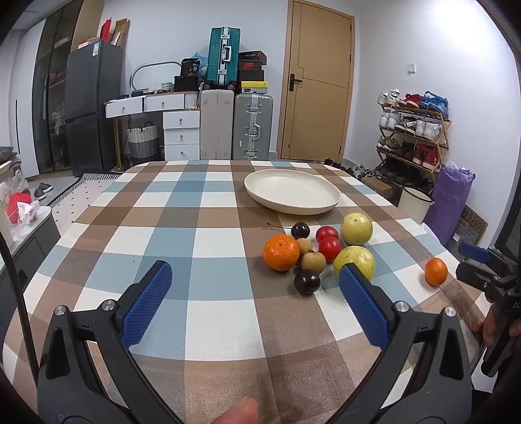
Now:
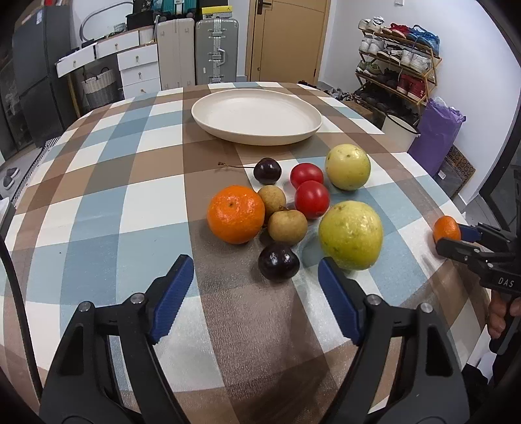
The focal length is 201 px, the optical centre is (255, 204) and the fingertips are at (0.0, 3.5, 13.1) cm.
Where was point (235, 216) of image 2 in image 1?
[282, 251]
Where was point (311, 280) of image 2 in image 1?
[327, 297]
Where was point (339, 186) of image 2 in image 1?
[350, 242]
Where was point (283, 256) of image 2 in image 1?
[311, 276]
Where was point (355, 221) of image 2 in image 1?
[355, 254]
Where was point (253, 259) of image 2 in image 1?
[289, 281]
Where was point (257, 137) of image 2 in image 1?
[293, 207]
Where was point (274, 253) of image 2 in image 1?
[304, 276]
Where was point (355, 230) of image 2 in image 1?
[354, 260]
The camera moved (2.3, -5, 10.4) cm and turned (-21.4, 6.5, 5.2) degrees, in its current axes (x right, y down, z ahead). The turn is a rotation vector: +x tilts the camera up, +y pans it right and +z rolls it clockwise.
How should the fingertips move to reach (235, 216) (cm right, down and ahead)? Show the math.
Match in image 1: (282, 251)
Lens distortion: small
Without the rotation = (282, 251) rotated by (21.4, -6.5, -5.2) degrees = (259, 173)
Parallax in y = 173 - 216 = -43 px
Pixels from centre = 173 - 204 = -31 px
Depth = (focal length × move down - pixels from centre × move ahead) / parallax = (201 × (-5) - (-31) × 10.4) / (-43) = (-1005 - (-322.4)) / (-43) = -682.6 / (-43) = 15.9 cm
Right of the camera = (x - centre x) × depth / focal length = (235 - 255) × 15.9 / 201 = -1.6 cm
Down from the camera = (y - centre y) × depth / focal length = (216 - 204) × 15.9 / 201 = 0.9 cm
From the fingertips = (right, down, depth) - fingertips = (-1.6, 0.9, 15.9) - (0.0, 3.5, 13.1) = (-1.6, -2.6, 2.8) cm
Between the fingers? no
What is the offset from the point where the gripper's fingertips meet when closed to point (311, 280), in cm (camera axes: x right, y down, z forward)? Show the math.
Match in image 1: (327, 297)
Lens distortion: too large to triangulate
Depth by eye ≈ 17.0 cm
Right of the camera ≈ 5.2 cm
Down from the camera ≈ 7.0 cm
From the fingertips = (right, down, depth) - fingertips = (5.2, 7.0, 17.0) - (0.0, 3.5, 13.1) = (5.2, 3.5, 3.9) cm
Between the fingers? no
